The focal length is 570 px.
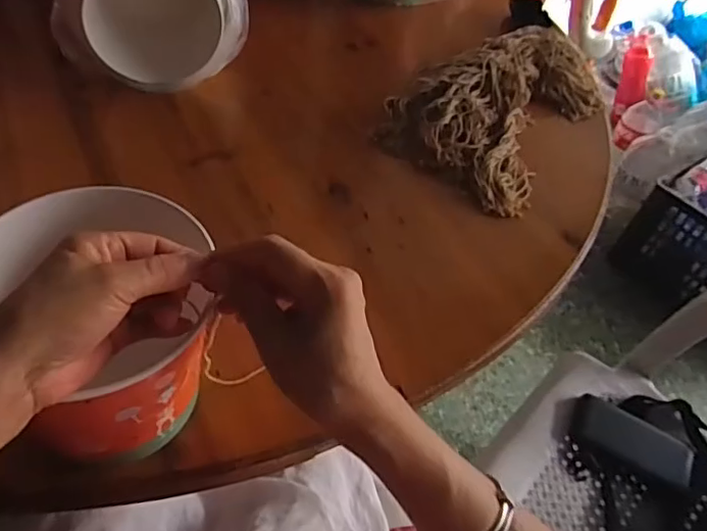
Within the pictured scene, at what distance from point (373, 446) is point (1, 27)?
40.03 inches

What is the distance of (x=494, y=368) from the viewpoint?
143.3cm

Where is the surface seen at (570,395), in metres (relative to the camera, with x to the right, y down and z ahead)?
(0.309, 0.185, 0.898)

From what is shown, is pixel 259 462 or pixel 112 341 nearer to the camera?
pixel 112 341

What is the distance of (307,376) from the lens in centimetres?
30.9

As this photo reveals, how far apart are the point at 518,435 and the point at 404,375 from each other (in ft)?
1.39

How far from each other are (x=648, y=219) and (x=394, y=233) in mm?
1218

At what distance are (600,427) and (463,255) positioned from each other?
0.47 meters

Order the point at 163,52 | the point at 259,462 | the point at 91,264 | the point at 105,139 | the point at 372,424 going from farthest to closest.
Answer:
the point at 163,52, the point at 105,139, the point at 259,462, the point at 372,424, the point at 91,264

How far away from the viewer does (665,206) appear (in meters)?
1.52

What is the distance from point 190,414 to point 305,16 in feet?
2.38

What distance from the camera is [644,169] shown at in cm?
169.8

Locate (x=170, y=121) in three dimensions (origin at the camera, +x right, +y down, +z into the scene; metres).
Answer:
(-0.223, -0.175, 0.659)

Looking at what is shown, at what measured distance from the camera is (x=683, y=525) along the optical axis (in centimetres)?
85.4

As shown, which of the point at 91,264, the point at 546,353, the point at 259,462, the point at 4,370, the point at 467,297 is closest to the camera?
the point at 4,370

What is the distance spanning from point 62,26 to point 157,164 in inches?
8.53

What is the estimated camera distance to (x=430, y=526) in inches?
13.22

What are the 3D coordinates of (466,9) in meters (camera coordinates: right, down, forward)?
(0.193, -0.450, 0.996)

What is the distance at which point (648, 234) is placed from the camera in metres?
1.59

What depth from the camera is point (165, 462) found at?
41.7cm

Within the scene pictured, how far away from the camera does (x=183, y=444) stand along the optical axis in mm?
423

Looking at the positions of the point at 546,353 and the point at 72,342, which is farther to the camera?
the point at 546,353

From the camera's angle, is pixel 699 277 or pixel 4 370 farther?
pixel 699 277
